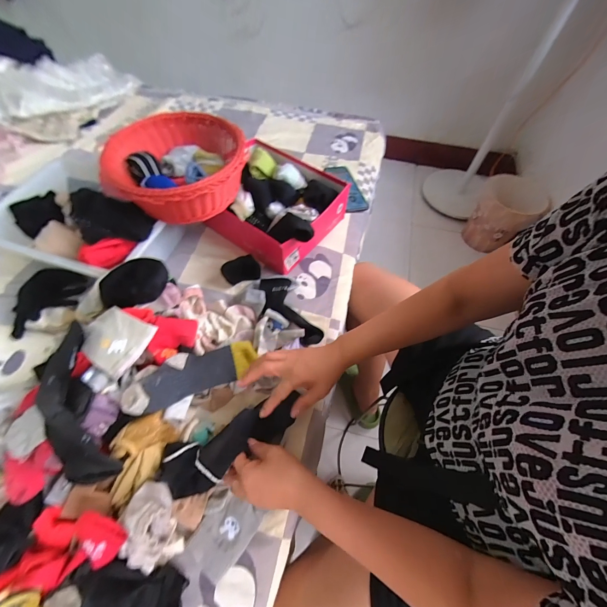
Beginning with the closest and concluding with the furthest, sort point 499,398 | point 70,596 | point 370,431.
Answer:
point 499,398
point 70,596
point 370,431

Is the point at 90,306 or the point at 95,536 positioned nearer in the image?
the point at 95,536

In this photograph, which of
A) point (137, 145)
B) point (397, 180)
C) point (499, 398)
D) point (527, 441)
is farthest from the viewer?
point (397, 180)

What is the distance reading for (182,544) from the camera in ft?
1.309

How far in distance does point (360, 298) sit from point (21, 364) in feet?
2.271

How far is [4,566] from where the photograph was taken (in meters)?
0.362

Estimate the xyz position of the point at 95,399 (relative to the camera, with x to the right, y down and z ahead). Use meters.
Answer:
(-0.299, 0.139, 0.413)

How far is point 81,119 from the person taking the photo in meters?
0.923

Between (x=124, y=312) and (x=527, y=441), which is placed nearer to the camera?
(x=527, y=441)

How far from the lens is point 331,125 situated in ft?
3.281

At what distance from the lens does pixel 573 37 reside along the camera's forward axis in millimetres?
970

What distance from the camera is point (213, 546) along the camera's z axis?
0.405 m

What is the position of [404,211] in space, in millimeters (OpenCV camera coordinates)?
(647, -591, 1833)

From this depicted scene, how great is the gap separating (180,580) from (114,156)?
0.726 meters

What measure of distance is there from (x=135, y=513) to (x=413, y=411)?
46.6 centimetres

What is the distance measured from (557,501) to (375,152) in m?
0.961

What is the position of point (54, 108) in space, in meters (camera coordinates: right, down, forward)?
(-0.746, -0.584, 0.858)

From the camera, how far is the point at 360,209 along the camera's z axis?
775 mm

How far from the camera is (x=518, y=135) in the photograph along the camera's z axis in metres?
1.277

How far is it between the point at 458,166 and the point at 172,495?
6.025 ft

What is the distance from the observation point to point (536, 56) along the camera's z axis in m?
0.979

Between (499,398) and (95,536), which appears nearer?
(499,398)

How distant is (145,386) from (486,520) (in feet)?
1.481
